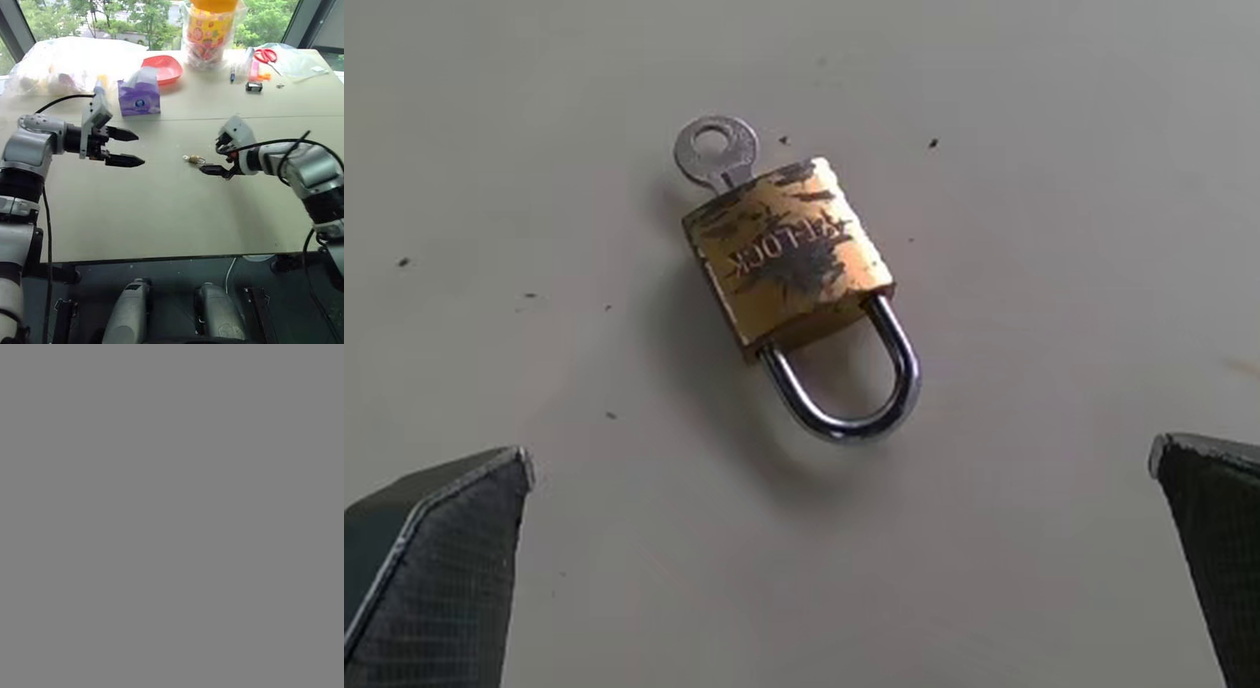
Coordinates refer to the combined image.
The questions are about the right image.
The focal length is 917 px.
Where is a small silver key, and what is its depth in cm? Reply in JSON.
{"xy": [717, 149], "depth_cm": 15.2}
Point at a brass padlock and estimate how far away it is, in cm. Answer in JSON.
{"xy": [793, 271], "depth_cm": 13.3}
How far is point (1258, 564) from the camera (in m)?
0.081
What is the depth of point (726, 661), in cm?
11.7
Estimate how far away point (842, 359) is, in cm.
13.7
